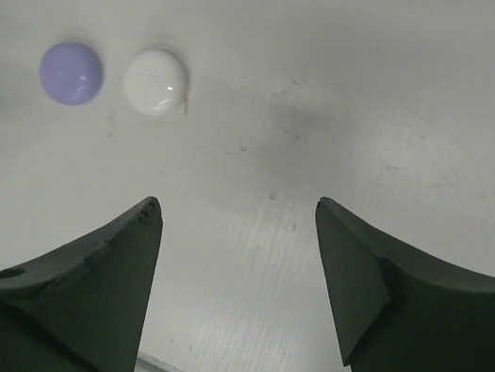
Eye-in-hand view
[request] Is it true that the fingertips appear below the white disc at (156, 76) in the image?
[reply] Yes.
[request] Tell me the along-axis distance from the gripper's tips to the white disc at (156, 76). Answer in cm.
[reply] About 14.0 centimeters, forward only.
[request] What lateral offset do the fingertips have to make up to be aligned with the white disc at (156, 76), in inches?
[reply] Around 2.5 inches left.
